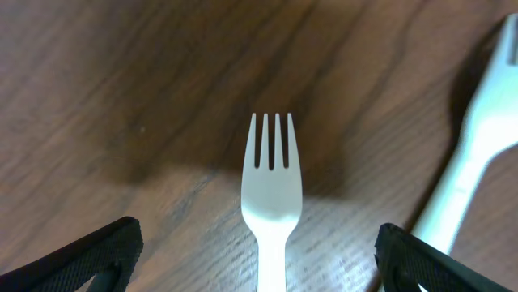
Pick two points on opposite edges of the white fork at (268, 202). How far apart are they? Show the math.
Real size ≈ 2.5 cm
Edges: (241, 202), (301, 202)
Size in pixels = 301 − 241 = 60 px
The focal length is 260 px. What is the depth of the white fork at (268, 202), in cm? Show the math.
Distance from the camera = focal length × real size / size in pixels = 260 × 2.5 / 60 = 10.8 cm
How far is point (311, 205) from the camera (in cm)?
12.1
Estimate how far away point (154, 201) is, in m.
0.126
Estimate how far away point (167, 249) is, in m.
0.128
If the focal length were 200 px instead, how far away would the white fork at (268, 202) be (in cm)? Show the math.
Distance from the camera = focal length × real size / size in pixels = 200 × 2.5 / 60 = 8.3 cm
